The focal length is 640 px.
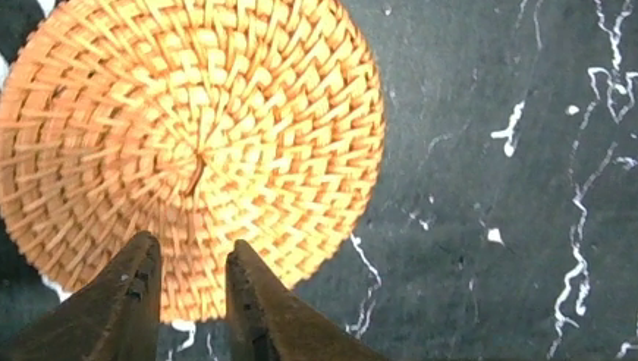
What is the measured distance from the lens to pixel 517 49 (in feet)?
0.60

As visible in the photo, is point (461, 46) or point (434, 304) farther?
point (434, 304)

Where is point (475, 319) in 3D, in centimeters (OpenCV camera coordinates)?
(5.0, 4.5, 22.1)

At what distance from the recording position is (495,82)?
18.4 centimetres

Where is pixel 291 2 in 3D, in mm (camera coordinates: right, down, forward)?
(-7, -42, 150)

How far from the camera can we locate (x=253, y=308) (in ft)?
0.33

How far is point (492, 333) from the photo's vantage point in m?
0.23

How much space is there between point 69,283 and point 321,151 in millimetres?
74

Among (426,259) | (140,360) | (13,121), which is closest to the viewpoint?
(140,360)

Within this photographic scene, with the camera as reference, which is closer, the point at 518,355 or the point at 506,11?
the point at 506,11

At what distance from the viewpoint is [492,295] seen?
21.8 cm

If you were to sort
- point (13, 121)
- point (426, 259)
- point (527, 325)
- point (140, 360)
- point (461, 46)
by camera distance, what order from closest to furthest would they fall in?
1. point (140, 360)
2. point (13, 121)
3. point (461, 46)
4. point (426, 259)
5. point (527, 325)

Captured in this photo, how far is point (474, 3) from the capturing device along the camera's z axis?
0.17 metres

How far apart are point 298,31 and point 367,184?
1.86 inches

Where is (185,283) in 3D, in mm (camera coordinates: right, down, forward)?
(-36, 28, 169)

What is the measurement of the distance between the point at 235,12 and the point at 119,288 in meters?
0.07

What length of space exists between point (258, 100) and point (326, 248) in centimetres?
4.8

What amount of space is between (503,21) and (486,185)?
48 mm

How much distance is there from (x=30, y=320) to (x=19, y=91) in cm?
6.7

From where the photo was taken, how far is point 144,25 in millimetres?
138

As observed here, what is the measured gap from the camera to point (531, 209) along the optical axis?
0.21m

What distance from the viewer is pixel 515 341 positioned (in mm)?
231

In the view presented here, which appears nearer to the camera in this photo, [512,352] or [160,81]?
[160,81]
